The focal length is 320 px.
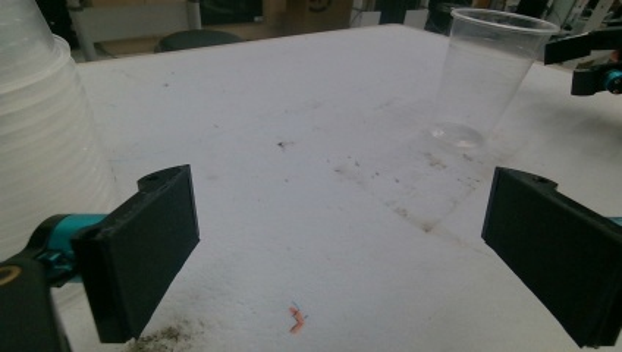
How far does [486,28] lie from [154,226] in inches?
9.32

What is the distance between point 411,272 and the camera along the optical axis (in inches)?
6.13

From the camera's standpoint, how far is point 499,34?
8.35 inches

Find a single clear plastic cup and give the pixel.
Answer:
(489, 77)

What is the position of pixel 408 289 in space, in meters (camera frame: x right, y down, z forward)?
(0.045, 0.053, 0.147)

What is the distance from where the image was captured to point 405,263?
0.160 metres

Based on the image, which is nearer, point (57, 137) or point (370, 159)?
point (57, 137)

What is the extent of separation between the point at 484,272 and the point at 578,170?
0.164m

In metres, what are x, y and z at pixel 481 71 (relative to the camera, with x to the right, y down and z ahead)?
(0.124, -0.077, 0.231)

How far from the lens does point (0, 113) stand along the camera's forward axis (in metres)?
0.090

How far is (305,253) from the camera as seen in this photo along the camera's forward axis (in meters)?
0.160

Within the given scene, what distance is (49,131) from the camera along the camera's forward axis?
0.334 feet

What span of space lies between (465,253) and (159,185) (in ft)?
0.510

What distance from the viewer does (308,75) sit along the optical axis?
372 millimetres

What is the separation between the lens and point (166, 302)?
131 mm

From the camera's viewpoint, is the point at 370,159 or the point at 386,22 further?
the point at 386,22

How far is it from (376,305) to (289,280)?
40 millimetres

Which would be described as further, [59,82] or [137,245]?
[59,82]
